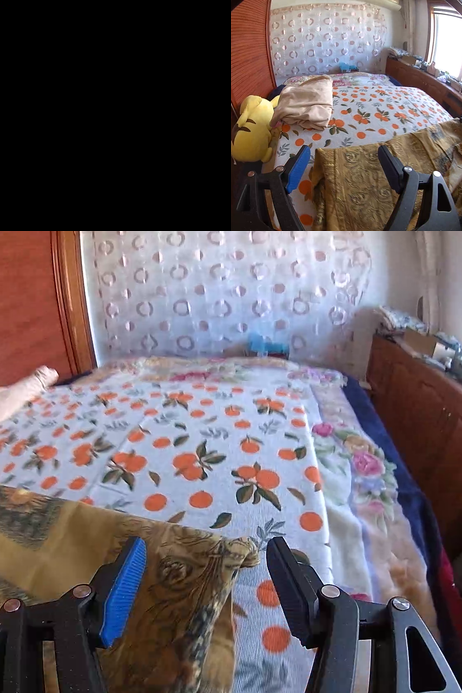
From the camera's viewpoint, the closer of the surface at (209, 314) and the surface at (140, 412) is the surface at (140, 412).
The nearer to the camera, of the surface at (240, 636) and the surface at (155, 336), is the surface at (240, 636).
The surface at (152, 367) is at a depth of 49 inches.
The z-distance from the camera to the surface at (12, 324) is 27 inches.
